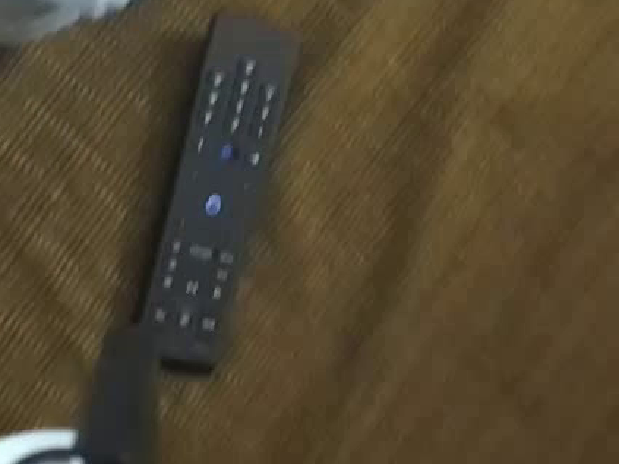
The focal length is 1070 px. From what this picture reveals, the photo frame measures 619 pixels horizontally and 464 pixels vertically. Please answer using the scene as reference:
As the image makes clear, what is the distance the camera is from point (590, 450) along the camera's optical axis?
614 millimetres

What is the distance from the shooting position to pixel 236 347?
1.790 feet

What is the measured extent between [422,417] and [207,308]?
0.454 ft

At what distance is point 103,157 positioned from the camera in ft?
1.706

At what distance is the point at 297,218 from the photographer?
555 millimetres

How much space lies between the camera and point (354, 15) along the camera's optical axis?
562mm

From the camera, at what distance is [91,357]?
51.9cm

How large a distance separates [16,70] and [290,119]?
139mm

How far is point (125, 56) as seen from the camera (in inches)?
20.61

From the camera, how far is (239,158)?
0.529 metres

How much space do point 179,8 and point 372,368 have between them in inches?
8.31

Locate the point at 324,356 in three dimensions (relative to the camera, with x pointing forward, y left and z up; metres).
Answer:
(0.561, -0.007, -0.065)

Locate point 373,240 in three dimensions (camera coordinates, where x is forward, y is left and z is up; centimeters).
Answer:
(56.8, -3.3, -0.5)

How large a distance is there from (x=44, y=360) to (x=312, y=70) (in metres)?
0.200

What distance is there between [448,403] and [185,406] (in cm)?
14.6

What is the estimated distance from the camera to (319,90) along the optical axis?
0.558m

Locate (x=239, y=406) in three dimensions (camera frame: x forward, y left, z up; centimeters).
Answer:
(54.7, 3.6, -8.9)

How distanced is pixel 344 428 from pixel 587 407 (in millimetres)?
144
